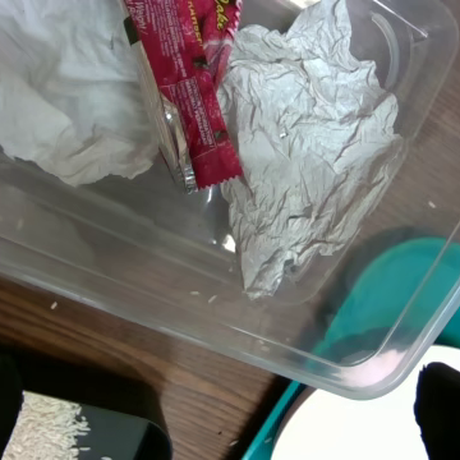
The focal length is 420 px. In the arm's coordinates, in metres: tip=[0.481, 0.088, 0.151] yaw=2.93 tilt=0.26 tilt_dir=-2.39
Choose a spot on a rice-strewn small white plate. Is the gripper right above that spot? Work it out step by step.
Rice-strewn small white plate: at (336, 428)
Spot straight below the gripper: (179, 226)
Gap right in the picture ~ 0.108 m
Gap up in the picture ~ -0.147 m
Picture right, in the arm's axes = (cos(yaw), sin(yaw)) = (cos(2.93), sin(2.93)) = (-0.978, 0.210)
Picture up, in the arm's axes = (-sin(yaw), cos(yaw)) = (-0.210, -0.978)
Move = gap right * picture right + gap up * picture up = 0.108 * (-0.978, 0.210) + (-0.147) * (-0.210, -0.978) = (-0.075, 0.166) m
Target = tip + move = (0.481, 0.088) + (-0.075, 0.166) = (0.406, 0.254) m
Length of the move = sqrt((-0.075)**2 + 0.166**2) = 0.182 m
Lined up (within 0.02 m)? 0.182 >= 0.02, so no
